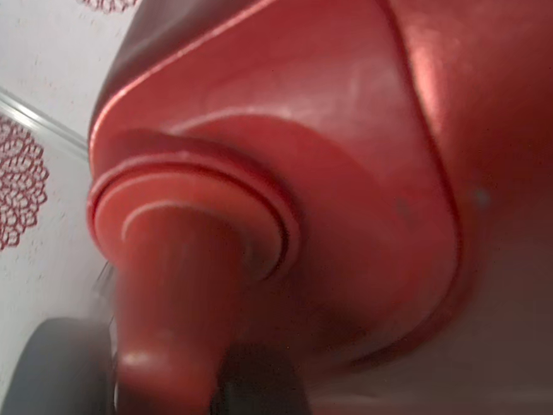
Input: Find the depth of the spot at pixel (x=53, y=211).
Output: 82.2 centimetres
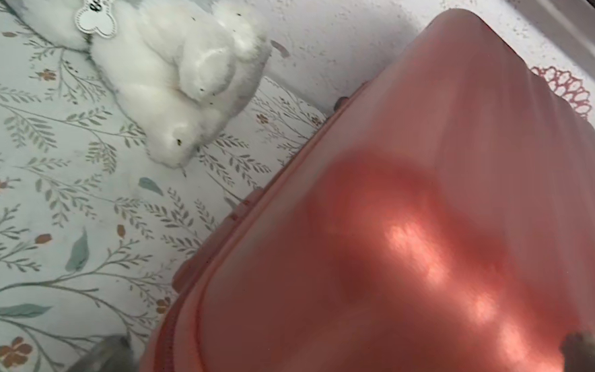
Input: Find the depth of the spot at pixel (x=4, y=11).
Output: 42.0 centimetres
